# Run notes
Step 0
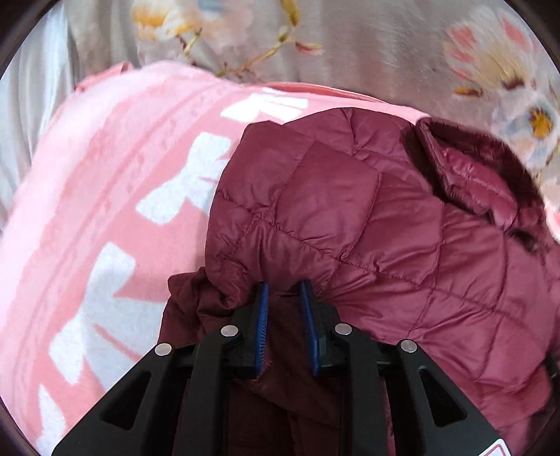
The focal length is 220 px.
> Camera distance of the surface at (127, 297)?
approximately 4.6 in
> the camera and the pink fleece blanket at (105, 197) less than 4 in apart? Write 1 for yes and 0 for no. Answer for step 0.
0
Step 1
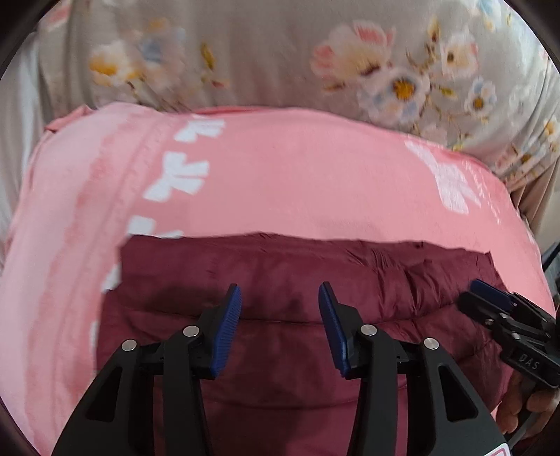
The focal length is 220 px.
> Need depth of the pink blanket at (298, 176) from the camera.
approximately 13.9 in
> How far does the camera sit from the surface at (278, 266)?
approximately 7.3 in
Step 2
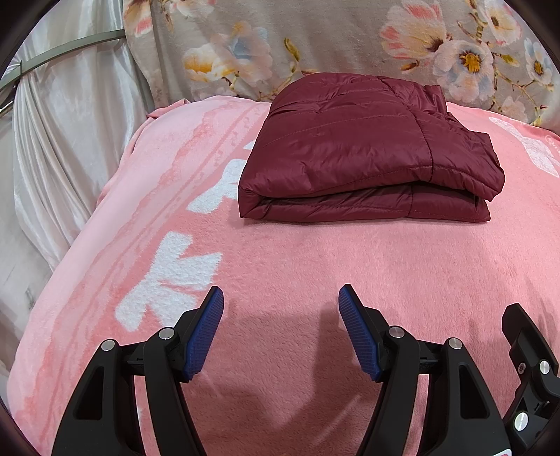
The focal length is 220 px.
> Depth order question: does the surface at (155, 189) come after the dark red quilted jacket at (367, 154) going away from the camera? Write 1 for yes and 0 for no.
1
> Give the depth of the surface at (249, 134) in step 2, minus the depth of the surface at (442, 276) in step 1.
7.7 in
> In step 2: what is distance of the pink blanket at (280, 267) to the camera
approximately 6.3 in
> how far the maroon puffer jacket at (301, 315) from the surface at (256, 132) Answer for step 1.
approximately 14.4 in
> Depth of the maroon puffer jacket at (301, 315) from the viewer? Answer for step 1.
approximately 6.5 in
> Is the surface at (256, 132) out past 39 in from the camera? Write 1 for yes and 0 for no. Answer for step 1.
0
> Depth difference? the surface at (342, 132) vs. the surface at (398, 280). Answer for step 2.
approximately 1.3 in
